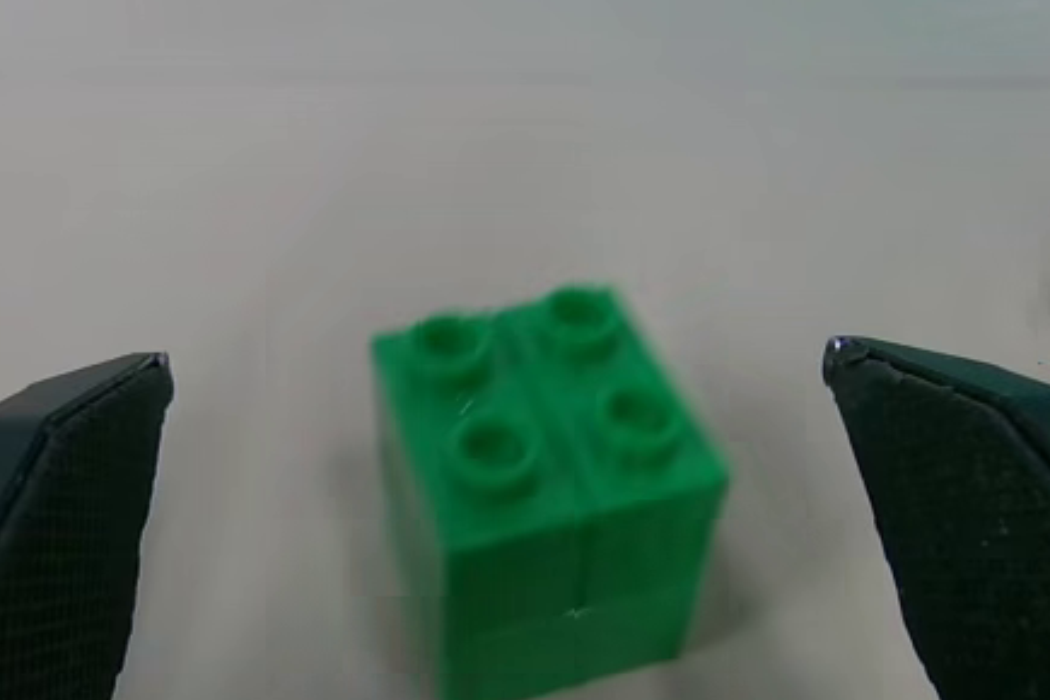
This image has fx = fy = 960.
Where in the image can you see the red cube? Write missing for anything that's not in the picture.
missing
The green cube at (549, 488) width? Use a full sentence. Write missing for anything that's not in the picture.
A grasp on the green cube at (549, 488) requires a jaw opening of about 32 mm.
